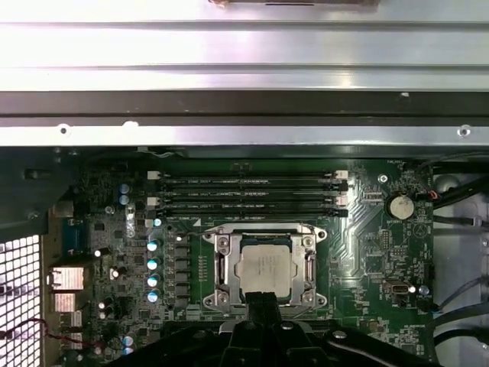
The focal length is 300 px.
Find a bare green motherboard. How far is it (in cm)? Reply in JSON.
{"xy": [367, 269], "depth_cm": 25.4}
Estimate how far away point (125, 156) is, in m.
0.23
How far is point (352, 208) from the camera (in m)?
0.25
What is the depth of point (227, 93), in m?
0.10
